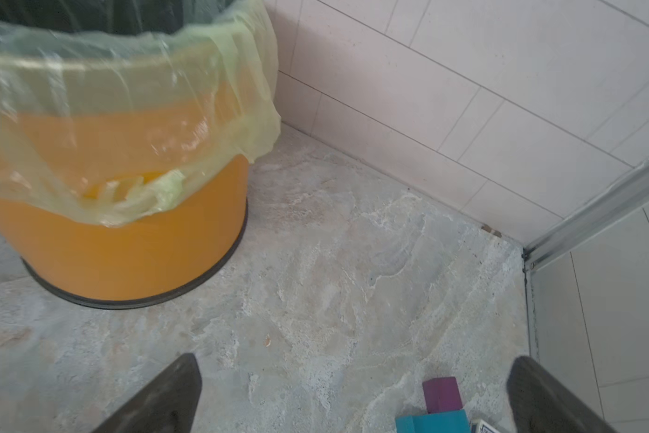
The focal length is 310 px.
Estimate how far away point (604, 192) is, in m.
0.47
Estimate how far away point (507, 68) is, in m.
0.43
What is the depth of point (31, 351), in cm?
28.8
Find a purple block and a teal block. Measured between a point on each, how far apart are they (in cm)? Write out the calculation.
Purple block: pixel (440, 394), depth ~ 35.4 cm
Teal block: pixel (431, 426), depth ~ 33.9 cm
Gap across the image ~ 2.7 cm
Depth gap = 35.4 - 33.9 = 1.5 cm
Total distance = sqrt(gap across the image**2 + depth gap**2) = sqrt(2.7**2 + 1.5**2) = 3.1 cm
